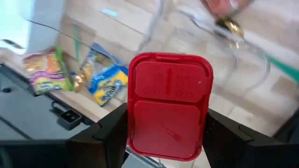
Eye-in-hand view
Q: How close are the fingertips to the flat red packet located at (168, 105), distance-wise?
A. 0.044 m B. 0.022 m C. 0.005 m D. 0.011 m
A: B
